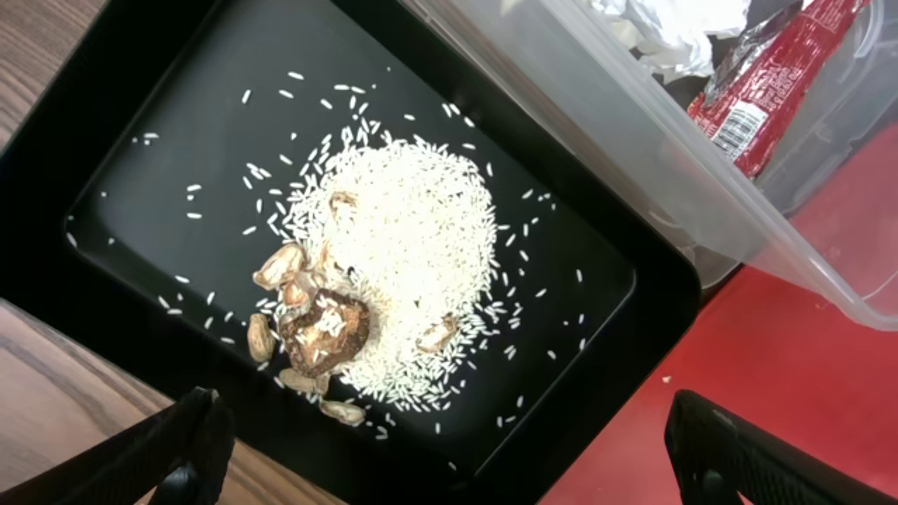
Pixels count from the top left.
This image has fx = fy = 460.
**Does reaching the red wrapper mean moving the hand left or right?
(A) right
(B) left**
A

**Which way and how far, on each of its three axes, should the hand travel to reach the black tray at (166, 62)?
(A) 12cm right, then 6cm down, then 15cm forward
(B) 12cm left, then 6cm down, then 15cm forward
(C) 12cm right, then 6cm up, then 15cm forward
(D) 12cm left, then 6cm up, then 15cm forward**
D

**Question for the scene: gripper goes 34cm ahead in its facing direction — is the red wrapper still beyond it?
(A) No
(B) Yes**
A

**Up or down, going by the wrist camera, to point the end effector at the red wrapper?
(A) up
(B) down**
A

